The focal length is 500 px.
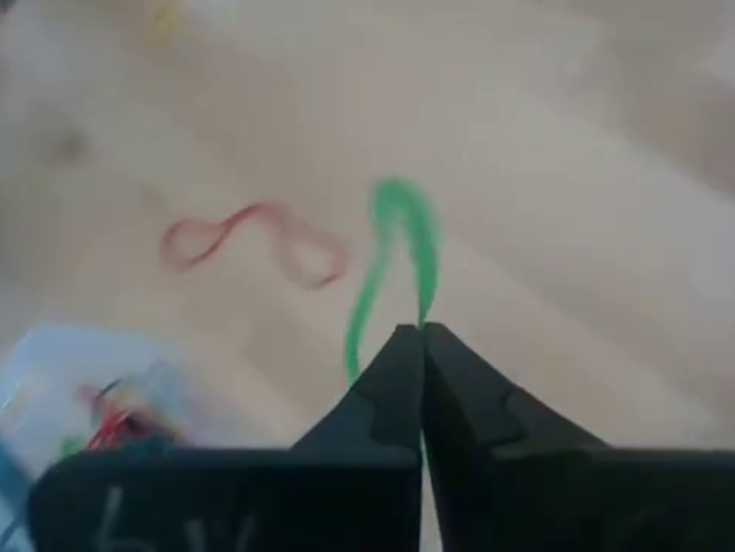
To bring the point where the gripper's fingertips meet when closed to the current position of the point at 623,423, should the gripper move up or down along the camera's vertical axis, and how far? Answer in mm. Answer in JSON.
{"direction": "down", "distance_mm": 56}

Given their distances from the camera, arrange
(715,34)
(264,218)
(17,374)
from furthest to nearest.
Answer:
(17,374) > (264,218) > (715,34)

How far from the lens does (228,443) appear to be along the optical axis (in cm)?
31.6

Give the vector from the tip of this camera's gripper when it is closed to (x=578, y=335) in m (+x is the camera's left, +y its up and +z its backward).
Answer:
(-0.099, -0.012, -0.151)

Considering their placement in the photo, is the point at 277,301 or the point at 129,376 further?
the point at 129,376

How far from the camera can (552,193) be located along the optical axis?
269 millimetres

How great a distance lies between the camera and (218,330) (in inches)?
12.83

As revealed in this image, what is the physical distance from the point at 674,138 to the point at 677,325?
0.095 m

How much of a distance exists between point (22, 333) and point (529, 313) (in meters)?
0.369

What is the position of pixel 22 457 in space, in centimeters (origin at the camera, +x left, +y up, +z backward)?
(25.6, -13.5, -36.7)

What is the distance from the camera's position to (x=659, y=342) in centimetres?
24.8

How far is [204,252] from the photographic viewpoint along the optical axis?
33.4cm

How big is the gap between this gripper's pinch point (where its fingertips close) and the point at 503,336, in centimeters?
17.5

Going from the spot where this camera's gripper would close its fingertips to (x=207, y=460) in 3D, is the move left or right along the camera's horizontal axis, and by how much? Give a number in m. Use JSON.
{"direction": "left", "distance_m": 0.023}

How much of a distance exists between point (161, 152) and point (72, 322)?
0.463 ft

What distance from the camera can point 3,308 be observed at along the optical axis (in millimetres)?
386

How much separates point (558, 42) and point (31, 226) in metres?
0.393

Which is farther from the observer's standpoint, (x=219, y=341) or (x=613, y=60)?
(x=219, y=341)

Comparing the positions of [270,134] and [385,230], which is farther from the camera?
[270,134]

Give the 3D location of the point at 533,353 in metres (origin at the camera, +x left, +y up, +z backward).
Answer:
(-0.089, -0.041, -0.266)

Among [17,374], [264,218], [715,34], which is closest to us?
[715,34]

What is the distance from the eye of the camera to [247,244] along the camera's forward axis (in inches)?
12.78

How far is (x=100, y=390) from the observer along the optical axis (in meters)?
0.351

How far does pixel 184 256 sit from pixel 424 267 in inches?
6.53

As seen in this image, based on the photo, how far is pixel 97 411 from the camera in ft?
1.149

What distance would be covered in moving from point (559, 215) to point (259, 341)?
0.193 metres

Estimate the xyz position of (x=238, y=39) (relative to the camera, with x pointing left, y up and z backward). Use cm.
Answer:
(8.9, 16.2, -34.0)
